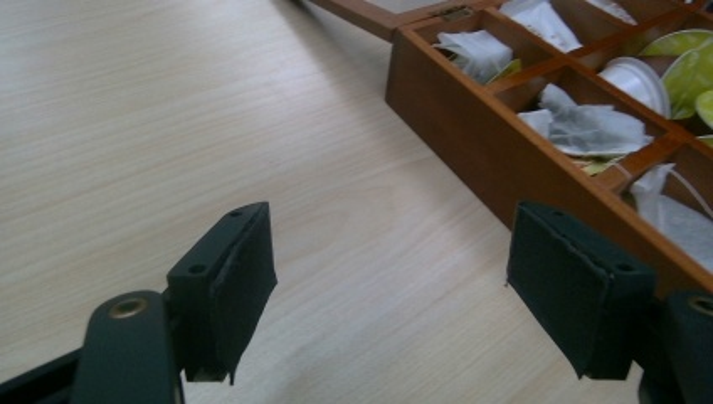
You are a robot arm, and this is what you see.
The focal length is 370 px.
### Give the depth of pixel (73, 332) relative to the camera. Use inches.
6 in

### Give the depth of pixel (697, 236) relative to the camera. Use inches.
6 in

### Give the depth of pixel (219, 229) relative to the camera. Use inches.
3 in

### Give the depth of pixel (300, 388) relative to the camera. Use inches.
5 in

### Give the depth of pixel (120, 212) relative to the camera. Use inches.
7 in

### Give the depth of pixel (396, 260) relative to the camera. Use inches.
7 in

